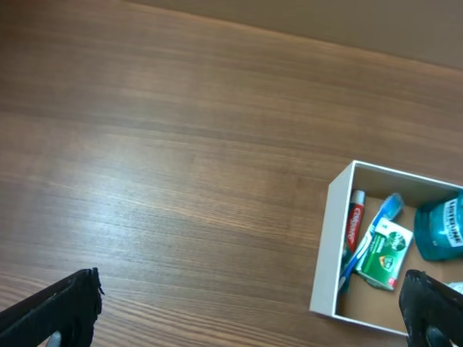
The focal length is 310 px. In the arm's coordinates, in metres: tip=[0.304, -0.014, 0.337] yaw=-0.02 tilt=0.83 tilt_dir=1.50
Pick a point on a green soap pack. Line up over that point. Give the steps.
Green soap pack: at (379, 266)
Where the gripper would land: (235, 294)
Gap right in the image: about 0.191 m
Gap up in the image: about 0.036 m
Image right, in the arm's axes = (cos(yaw), sin(yaw)) = (cos(-0.02), sin(-0.02)) = (1.000, -0.020)
Image up, in the arm's axes = (-sin(yaw), cos(yaw)) = (0.020, 1.000)
Move = gap right * image right + gap up * image up = 0.191 * (1.000, -0.020) + 0.036 * (0.020, 1.000) = (0.192, 0.032) m
Goal = tip + move = (0.304, -0.014) + (0.192, 0.032) = (0.496, 0.018) m
Distance to move = sqrt(0.192^2 + 0.032^2) = 0.195 m
Already lined up (within 0.02 m)? 0.195 >= 0.02, so no
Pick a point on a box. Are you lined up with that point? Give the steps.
Box: at (366, 306)
Where the gripper would land: (235, 294)
Gap right in the image: about 0.179 m
Gap up in the image: about -0.015 m
Image right, in the arm's axes = (cos(yaw), sin(yaw)) = (cos(-0.02), sin(-0.02)) = (1.000, -0.020)
Image up, in the arm's axes = (-sin(yaw), cos(yaw)) = (0.020, 1.000)
Move = gap right * image right + gap up * image up = 0.179 * (1.000, -0.020) + (-0.015) * (0.020, 1.000) = (0.179, -0.019) m
Goal = tip + move = (0.304, -0.014) + (0.179, -0.019) = (0.483, -0.033) m
Distance to move = sqrt(0.179^2 + (-0.019)^2) = 0.180 m
Lined up (within 0.02 m)? 0.180 >= 0.02, so no
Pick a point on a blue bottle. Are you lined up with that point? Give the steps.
Blue bottle: at (462, 225)
Where the gripper would land: (235, 294)
Gap right in the image: about 0.265 m
Gap up in the image: about 0.077 m
Image right, in the arm's axes = (cos(yaw), sin(yaw)) = (cos(-0.02), sin(-0.02)) = (1.000, -0.020)
Image up, in the arm's axes = (-sin(yaw), cos(yaw)) = (0.020, 1.000)
Move = gap right * image right + gap up * image up = 0.265 * (1.000, -0.020) + 0.077 * (0.020, 1.000) = (0.267, 0.072) m
Goal = tip + move = (0.304, -0.014) + (0.267, 0.072) = (0.571, 0.058) m
Distance to move = sqrt(0.267^2 + 0.072^2) = 0.277 m
Lined up (within 0.02 m)? 0.277 >= 0.02, so no
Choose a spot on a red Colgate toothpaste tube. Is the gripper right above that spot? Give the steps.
Red Colgate toothpaste tube: at (358, 198)
Where the gripper would land: (235, 294)
Gap right in the image: about 0.176 m
Gap up in the image: about 0.135 m
Image right, in the arm's axes = (cos(yaw), sin(yaw)) = (cos(-0.02), sin(-0.02)) = (1.000, -0.020)
Image up, in the arm's axes = (-sin(yaw), cos(yaw)) = (0.020, 1.000)
Move = gap right * image right + gap up * image up = 0.176 * (1.000, -0.020) + 0.135 * (0.020, 1.000) = (0.179, 0.131) m
Goal = tip + move = (0.304, -0.014) + (0.179, 0.131) = (0.483, 0.117) m
Distance to move = sqrt(0.179^2 + 0.131^2) = 0.222 m
Lined up (within 0.02 m)? 0.222 >= 0.02, so no
